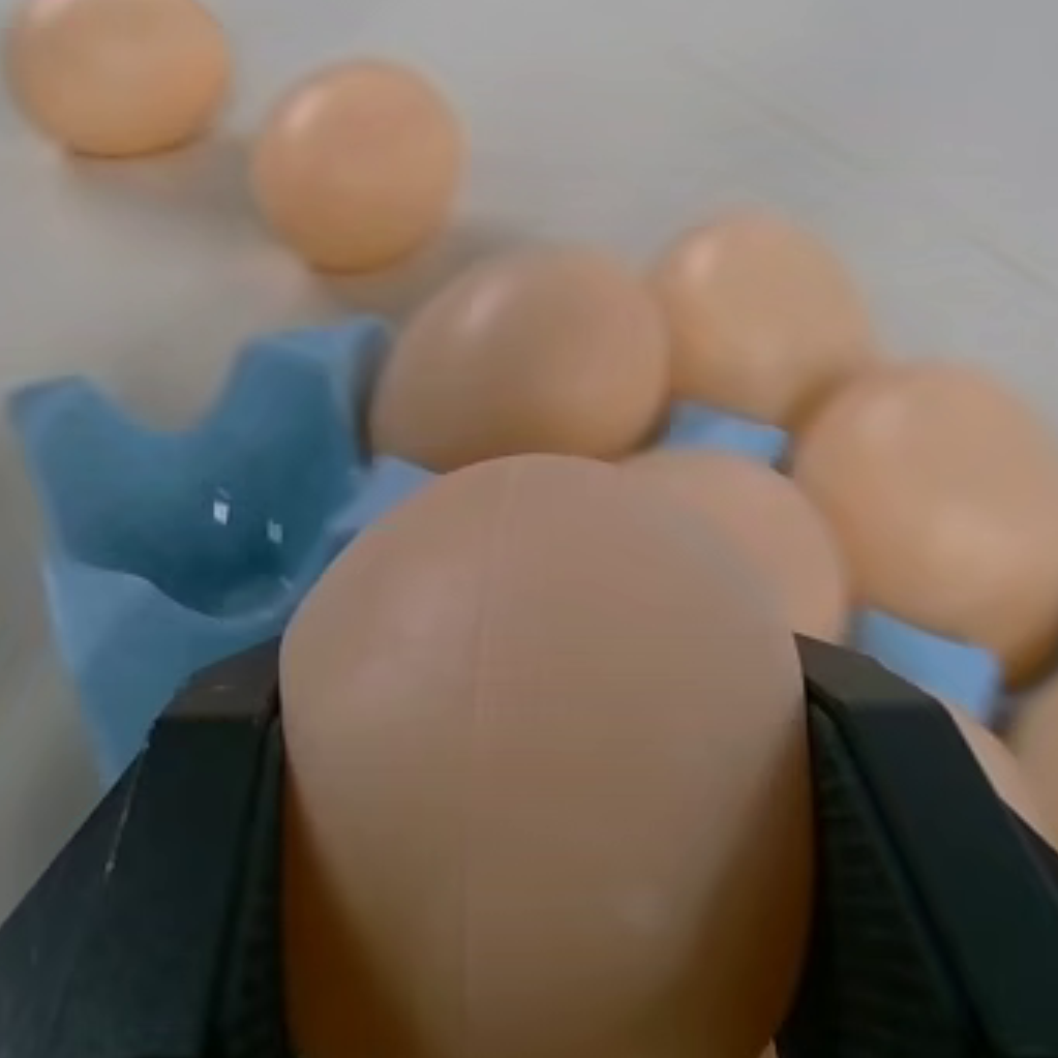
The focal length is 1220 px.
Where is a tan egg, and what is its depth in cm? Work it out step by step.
Location: (550, 854)
Opposite edges: (291, 815), (809, 809)
Apparent size = √((809 − 291)² + (815 − 809)²) = 518 px
Real size ≈ 3.2 cm
Depth = focal length × real size ÷ apparent size = 1220 × 3.2 ÷ 518 = 7.5 cm
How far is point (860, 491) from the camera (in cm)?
16.3
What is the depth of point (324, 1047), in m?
0.07
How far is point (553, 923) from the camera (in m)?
0.07
